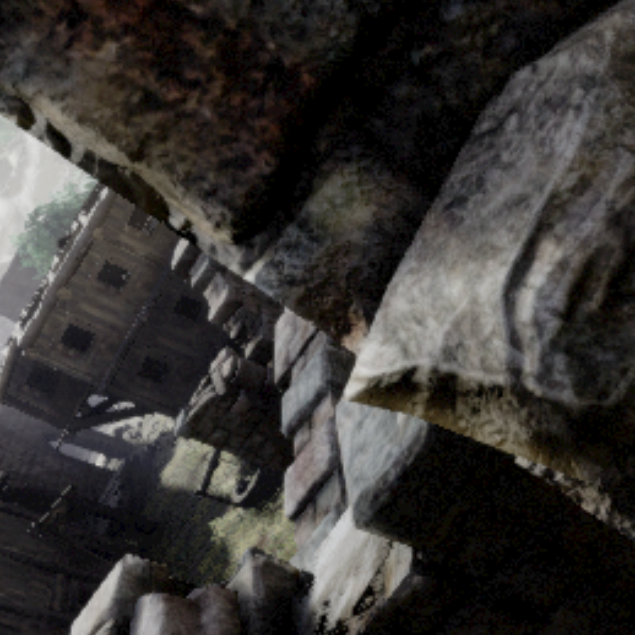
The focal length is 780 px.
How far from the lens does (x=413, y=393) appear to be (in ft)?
3.45

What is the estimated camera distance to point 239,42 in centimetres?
107

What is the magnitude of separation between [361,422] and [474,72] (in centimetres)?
298

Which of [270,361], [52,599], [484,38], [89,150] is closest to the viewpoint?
[484,38]

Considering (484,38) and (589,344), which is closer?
(589,344)

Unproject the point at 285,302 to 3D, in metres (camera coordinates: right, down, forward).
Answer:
(-0.04, -0.03, 1.20)

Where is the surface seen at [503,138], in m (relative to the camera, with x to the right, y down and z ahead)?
(0.23, -0.22, 0.93)

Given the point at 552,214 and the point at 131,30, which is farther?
the point at 131,30

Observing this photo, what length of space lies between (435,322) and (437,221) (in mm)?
131

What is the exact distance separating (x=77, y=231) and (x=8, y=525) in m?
9.83

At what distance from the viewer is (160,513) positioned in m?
32.9

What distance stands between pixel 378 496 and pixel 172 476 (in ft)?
106

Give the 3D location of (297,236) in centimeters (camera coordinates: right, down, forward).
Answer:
(-2, -12, 116)

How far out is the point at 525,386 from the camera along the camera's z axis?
0.88 m

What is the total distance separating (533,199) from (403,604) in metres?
3.52

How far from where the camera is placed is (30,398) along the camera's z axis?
3091cm

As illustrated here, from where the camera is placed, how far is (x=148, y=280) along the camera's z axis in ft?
94.3

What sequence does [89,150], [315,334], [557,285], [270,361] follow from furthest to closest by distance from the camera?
[270,361] > [315,334] > [89,150] > [557,285]

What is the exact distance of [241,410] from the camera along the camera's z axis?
1578 cm

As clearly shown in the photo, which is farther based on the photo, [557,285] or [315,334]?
[315,334]

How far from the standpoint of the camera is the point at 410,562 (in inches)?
152

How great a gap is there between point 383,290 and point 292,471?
690 centimetres

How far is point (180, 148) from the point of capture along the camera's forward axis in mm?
1149
